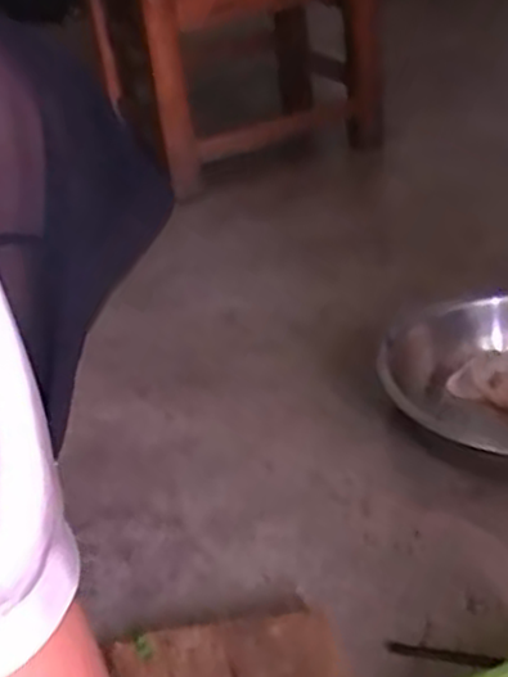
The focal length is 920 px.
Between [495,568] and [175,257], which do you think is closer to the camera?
[495,568]

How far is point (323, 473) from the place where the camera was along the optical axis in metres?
0.790

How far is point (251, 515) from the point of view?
29.30 inches

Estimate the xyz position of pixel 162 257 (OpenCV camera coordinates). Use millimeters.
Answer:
(-124, -109, 1234)

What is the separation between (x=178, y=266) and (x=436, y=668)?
0.709 metres

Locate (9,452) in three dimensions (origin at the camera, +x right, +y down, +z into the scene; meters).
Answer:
(-0.082, 0.039, 0.303)

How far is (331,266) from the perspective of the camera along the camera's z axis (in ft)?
3.509

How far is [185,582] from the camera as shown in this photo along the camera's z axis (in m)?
0.690

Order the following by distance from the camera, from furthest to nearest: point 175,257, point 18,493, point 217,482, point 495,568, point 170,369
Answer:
point 175,257 > point 170,369 > point 217,482 > point 495,568 > point 18,493

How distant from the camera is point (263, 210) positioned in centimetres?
129.3

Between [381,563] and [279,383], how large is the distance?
256 millimetres

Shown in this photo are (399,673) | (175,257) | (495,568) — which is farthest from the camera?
(175,257)

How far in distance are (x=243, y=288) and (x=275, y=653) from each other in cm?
53.7

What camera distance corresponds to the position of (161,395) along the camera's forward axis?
906 millimetres

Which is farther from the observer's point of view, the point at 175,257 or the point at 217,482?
the point at 175,257

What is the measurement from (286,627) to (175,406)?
1.019 feet

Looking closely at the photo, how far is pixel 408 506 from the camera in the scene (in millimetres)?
742

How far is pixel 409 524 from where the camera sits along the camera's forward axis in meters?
0.727

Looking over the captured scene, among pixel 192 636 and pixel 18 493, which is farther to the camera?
pixel 192 636

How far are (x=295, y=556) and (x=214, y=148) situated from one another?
37.18 inches

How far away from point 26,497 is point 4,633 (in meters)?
0.054

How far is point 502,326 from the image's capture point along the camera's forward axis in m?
0.874

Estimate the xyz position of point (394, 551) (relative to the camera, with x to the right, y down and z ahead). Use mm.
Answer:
(106, 163, 705)
